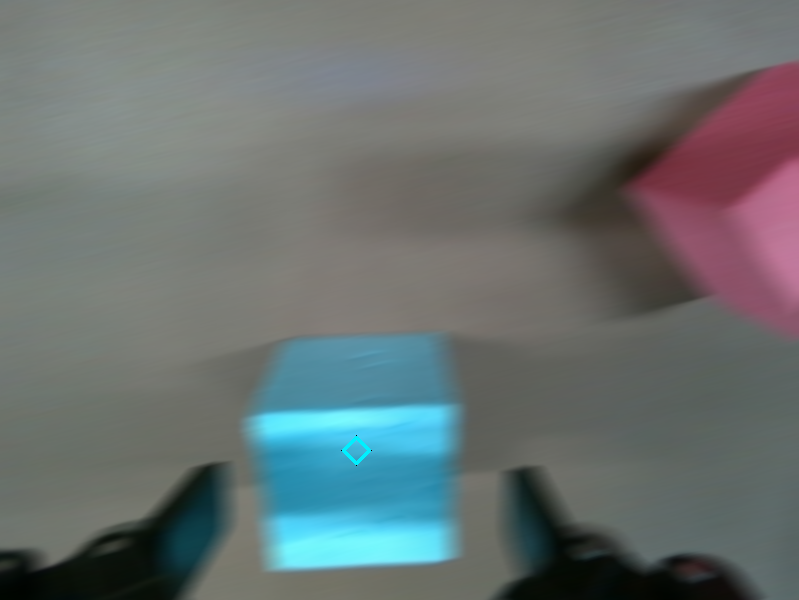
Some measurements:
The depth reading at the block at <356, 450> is 147 mm.
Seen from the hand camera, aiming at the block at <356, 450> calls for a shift up.
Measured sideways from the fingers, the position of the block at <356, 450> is 3 mm to the left.
